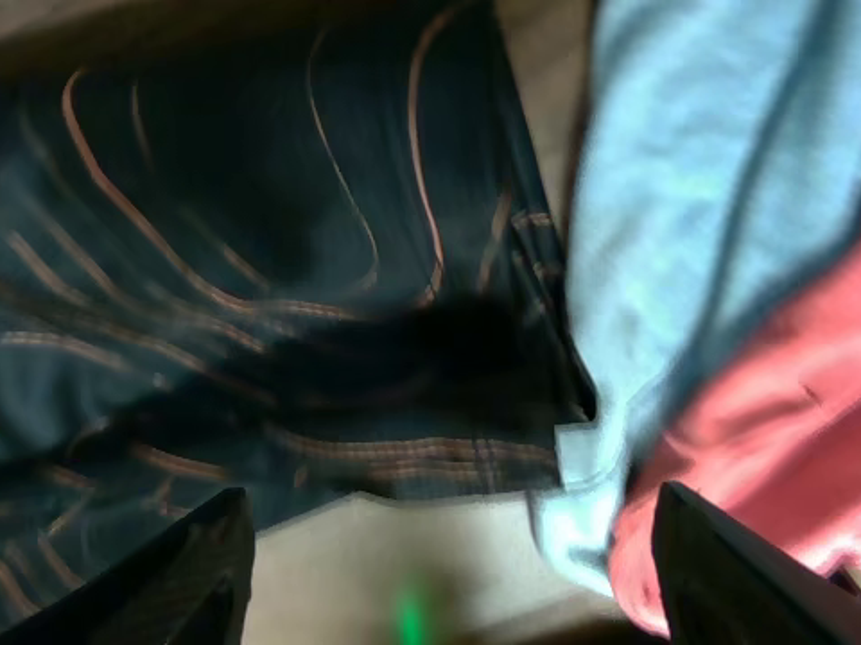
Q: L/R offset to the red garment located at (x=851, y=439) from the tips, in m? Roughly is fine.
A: right 0.13 m
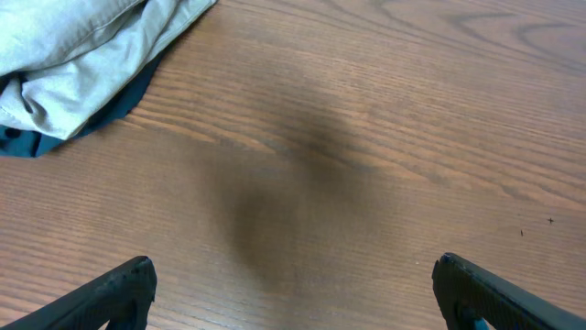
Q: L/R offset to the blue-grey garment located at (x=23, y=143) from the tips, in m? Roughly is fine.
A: left 0.23 m
